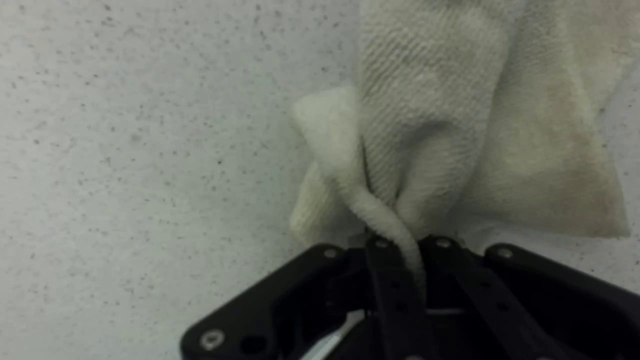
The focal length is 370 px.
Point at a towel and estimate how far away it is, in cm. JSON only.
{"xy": [454, 139], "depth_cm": 13.0}
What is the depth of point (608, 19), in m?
0.134
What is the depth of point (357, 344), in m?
0.085
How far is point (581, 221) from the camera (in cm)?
16.1
